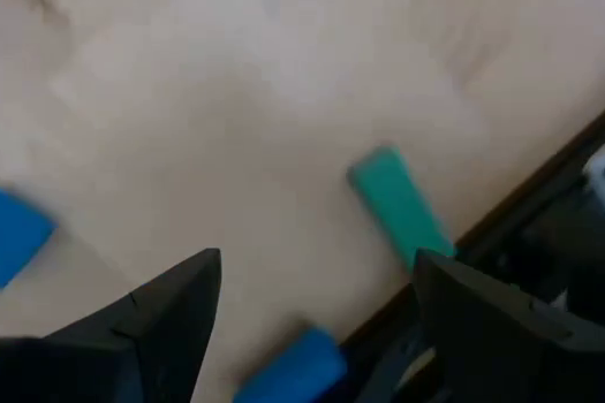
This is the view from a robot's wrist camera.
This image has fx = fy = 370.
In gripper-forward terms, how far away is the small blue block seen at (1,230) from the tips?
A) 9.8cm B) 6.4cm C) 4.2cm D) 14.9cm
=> C
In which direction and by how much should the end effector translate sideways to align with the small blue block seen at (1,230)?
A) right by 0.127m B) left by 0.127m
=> B
